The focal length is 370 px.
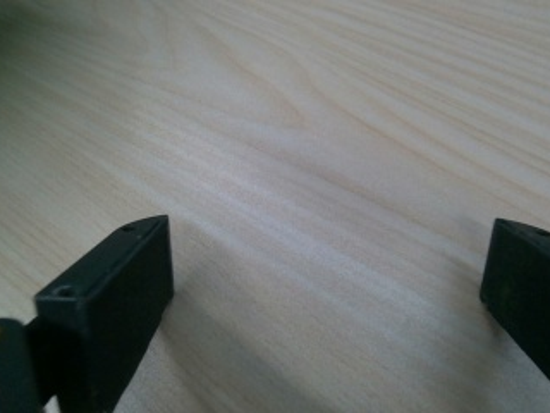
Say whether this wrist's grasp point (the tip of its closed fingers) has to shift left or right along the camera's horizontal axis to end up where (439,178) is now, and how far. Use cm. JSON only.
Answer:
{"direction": "right", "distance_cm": 3.9}

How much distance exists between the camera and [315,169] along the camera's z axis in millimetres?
120

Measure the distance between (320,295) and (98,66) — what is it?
12.0 centimetres

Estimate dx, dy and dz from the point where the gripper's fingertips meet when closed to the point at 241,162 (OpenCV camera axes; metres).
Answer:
(-0.024, -0.021, 0.010)

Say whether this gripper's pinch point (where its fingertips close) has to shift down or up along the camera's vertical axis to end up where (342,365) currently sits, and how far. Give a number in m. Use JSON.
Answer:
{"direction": "down", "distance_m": 0.033}

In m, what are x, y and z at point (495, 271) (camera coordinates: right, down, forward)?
(0.049, 0.014, 0.080)

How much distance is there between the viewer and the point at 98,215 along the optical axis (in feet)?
0.376

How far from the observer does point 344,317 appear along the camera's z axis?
0.320 ft

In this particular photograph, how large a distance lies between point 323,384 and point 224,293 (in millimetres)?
34

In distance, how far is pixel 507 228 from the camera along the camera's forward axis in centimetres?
7.7

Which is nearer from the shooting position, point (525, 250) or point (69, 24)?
point (525, 250)

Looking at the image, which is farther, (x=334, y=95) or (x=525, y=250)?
(x=334, y=95)

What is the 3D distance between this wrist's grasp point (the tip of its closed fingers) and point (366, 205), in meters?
0.016

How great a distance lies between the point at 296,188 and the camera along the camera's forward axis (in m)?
0.117

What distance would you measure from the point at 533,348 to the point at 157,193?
0.104 m

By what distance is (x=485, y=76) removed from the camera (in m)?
0.137

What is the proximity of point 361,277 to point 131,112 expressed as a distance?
96mm

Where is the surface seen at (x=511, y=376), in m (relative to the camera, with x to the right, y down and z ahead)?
(0.058, 0.042, 0.089)

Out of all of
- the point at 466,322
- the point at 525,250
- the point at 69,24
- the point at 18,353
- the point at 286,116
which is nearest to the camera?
the point at 18,353

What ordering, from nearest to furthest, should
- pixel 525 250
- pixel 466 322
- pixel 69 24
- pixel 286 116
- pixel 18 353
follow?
pixel 18 353, pixel 525 250, pixel 466 322, pixel 286 116, pixel 69 24

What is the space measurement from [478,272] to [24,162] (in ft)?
0.474

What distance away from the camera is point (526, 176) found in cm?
11.6

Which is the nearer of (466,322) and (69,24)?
(466,322)

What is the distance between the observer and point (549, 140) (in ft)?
0.402

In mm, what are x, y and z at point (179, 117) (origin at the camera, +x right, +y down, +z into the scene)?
(-33, -31, 132)

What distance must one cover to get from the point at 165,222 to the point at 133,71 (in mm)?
86

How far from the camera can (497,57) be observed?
0.465 ft
